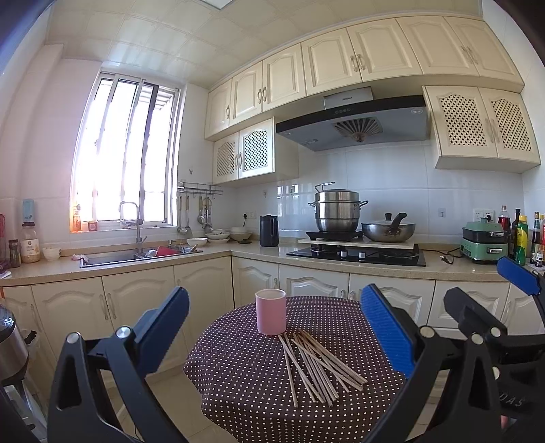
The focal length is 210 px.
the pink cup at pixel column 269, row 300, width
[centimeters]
7.8 centimeters
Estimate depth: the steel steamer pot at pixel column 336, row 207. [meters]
1.141 meters
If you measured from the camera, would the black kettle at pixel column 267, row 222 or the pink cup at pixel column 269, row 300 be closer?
the pink cup
